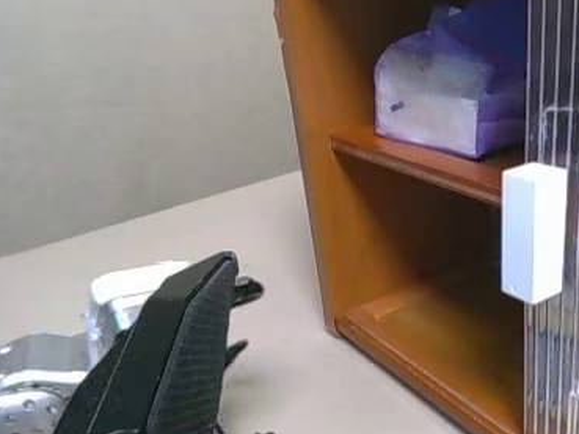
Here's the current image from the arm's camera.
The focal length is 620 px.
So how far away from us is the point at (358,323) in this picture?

Depth: 460 mm.

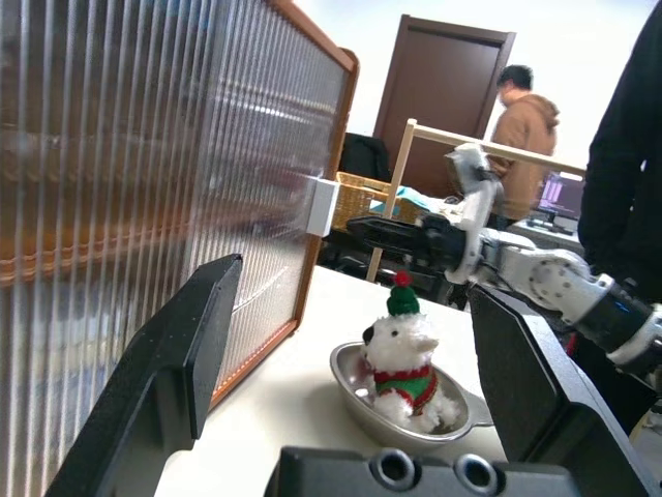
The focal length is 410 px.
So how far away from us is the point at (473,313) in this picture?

Depth: 110 mm.

